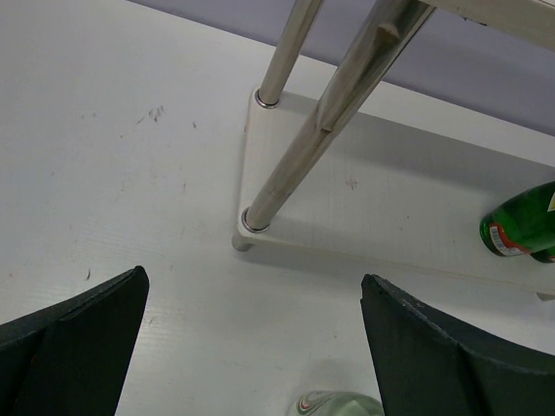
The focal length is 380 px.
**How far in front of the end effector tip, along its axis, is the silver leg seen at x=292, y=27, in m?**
0.298 metres.

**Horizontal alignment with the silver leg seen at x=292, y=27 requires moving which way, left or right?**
Right.

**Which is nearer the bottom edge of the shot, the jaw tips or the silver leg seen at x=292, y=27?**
The jaw tips.

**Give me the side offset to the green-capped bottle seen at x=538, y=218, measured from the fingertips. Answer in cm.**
29.5 centimetres right.

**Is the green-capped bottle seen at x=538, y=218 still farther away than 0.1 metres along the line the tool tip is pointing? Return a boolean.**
True

